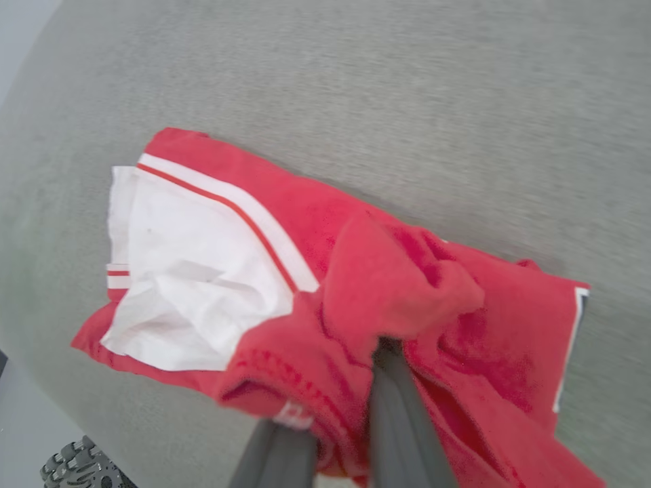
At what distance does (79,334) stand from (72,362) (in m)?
0.10

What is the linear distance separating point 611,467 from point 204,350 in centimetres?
19.7

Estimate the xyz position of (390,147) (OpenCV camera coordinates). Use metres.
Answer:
(0.039, -0.058, 0.200)

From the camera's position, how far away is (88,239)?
29.2 cm

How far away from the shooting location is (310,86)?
233 mm

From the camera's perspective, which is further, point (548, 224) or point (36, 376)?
point (36, 376)

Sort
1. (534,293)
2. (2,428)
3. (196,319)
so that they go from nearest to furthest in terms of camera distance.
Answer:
1. (534,293)
2. (196,319)
3. (2,428)

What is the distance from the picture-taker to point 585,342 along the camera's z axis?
0.482 ft

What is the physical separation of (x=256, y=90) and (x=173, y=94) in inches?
3.46

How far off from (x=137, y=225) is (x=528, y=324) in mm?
215

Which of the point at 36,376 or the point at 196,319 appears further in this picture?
the point at 36,376

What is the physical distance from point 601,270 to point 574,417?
6.8 centimetres

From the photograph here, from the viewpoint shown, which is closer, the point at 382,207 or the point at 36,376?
the point at 382,207

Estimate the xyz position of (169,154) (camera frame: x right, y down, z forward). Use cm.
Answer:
(-9.6, -5.5, 20.9)

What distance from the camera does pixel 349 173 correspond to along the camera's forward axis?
0.676ft

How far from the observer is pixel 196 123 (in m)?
0.27

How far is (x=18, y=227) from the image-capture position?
0.35 metres

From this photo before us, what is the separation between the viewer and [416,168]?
0.19 metres

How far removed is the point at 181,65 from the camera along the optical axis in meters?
0.29

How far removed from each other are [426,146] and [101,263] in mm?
269

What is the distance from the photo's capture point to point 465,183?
180 mm

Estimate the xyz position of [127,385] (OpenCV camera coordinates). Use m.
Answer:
(-0.150, 0.108, 0.256)

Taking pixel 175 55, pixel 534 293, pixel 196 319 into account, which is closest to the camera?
pixel 534 293
